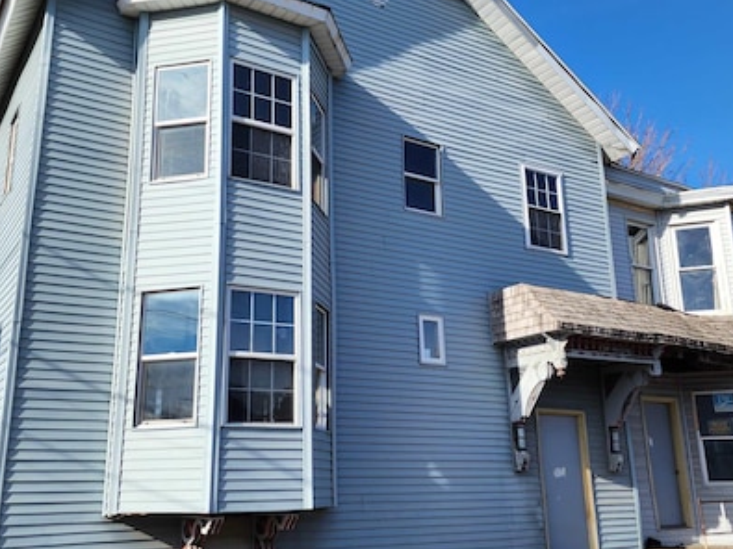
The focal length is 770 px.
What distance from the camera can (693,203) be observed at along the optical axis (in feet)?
49.3

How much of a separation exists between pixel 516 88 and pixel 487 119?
3.69ft

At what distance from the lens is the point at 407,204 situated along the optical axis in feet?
38.5

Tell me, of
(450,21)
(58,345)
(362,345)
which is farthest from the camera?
(450,21)

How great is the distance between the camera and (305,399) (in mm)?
8986

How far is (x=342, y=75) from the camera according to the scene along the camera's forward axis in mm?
11538

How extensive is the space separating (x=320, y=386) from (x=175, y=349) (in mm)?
1875

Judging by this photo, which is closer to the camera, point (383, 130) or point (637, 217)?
point (383, 130)

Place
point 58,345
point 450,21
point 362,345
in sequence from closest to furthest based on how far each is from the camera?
point 58,345, point 362,345, point 450,21

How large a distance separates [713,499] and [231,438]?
9.68 meters

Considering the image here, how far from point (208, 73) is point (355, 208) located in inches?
114

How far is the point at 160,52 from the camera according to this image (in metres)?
9.58

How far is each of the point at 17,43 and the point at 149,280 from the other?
421cm

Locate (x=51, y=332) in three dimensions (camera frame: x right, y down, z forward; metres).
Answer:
(-3.51, 0.65, 8.53)

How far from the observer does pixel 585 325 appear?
36.5 ft

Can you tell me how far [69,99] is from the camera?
9253mm

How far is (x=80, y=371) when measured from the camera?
8617 mm

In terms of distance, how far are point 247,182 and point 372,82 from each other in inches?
141

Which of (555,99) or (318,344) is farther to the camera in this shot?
(555,99)

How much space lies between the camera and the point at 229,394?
8.52 metres

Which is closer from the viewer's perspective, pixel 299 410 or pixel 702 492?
pixel 299 410

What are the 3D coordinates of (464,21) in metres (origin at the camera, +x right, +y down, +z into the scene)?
(1.73, -4.47, 13.53)

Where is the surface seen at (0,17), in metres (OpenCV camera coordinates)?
(-4.77, -3.36, 9.96)
